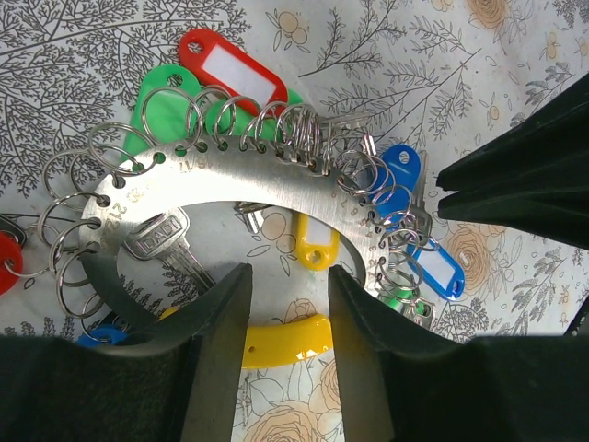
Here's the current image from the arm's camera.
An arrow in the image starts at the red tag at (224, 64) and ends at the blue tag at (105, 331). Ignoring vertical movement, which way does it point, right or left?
left

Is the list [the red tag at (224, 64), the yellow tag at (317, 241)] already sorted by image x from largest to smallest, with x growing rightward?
no

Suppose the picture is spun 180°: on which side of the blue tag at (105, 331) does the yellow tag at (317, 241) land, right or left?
left

